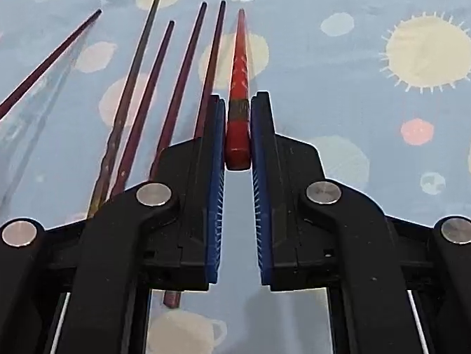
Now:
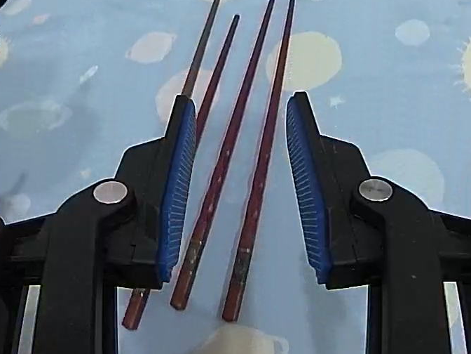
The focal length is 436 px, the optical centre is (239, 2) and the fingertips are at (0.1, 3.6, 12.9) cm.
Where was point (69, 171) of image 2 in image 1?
[25, 178]
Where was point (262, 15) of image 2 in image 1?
[195, 20]
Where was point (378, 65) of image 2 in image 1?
[304, 58]
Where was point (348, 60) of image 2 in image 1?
[275, 55]
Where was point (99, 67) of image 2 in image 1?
[48, 79]
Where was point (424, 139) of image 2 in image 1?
[348, 126]
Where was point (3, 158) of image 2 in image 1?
out of view
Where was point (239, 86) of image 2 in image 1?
[173, 87]
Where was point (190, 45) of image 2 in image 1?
[129, 52]
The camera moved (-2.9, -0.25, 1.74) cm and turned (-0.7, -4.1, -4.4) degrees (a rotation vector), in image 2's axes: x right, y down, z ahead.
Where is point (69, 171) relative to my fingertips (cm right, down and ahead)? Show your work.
Match in image 1: (25, 178)
Lens distortion: too large to triangulate
Depth by eye: about 26.4 cm
Right of the camera: about -11.6 cm
Down from the camera: about 11.4 cm
From the fingertips = (right, down, depth) - fingertips = (-11.6, 11.4, 26.4) - (0.1, 3.6, 12.9) = (-11.7, 7.8, 13.5) cm
Between the fingers? no
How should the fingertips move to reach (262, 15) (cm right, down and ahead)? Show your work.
Match in image 1: (195, 20)
Lens distortion: small
Corrected for the turn = (195, 20) rotated by (0.7, 4.1, 4.4) degrees = (225, 12)
Shift in x = 225 - 262 = -37 px
Pixels from centre = 225 - 239 = -14 px
Depth = (focal length * move right - pixels from centre * move ahead) / shift = (436 * (-2.9) - (-14) * 1.74) / (-37) = (-1264.4 - (-24.36)) / (-37) = -1240.04 / (-37) = 33.5 cm
Right of the camera = (x - centre x) * depth / focal length = (262 - 239) * 33.5 / 436 = 1.8 cm
Down from the camera = (y - centre y) * depth / focal length = (15 - 2) * 33.5 / 436 = 1.0 cm
From the fingertips = (right, down, depth) - fingertips = (1.8, 1.0, 33.5) - (0.1, 3.6, 12.9) = (1.7, -2.6, 20.6) cm
Between the fingers? no
